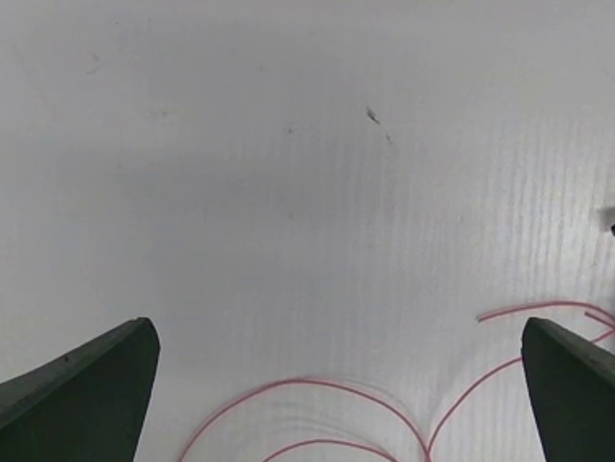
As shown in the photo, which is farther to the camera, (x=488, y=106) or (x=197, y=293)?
(x=197, y=293)

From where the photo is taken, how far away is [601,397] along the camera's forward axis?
0.332ft

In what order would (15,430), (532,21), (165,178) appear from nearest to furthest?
1. (15,430)
2. (532,21)
3. (165,178)

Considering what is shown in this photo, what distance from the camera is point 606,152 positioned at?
23.9 cm

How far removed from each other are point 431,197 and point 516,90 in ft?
0.170

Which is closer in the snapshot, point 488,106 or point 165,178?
point 488,106

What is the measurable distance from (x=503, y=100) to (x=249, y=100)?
9.9cm

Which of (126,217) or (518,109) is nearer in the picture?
(518,109)

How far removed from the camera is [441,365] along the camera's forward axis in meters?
0.256

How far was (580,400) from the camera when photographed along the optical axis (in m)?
0.110

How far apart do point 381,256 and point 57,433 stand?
171 mm

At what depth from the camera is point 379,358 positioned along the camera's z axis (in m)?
0.260

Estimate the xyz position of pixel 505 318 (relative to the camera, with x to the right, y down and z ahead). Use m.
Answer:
(0.079, 0.035, 0.251)

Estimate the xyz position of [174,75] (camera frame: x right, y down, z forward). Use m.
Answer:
(-0.053, -0.062, 0.261)

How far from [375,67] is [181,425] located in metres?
0.170

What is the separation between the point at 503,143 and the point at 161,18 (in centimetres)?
14.3

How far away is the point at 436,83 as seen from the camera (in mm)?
246

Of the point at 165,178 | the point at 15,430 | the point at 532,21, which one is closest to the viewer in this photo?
the point at 15,430

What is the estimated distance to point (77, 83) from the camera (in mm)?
267

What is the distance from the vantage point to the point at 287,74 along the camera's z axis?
0.254 meters

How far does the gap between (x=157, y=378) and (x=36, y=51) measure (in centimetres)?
14.4

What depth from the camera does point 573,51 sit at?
0.237 meters

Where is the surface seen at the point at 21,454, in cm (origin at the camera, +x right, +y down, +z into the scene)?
(-4.0, 3.1, 9.0)
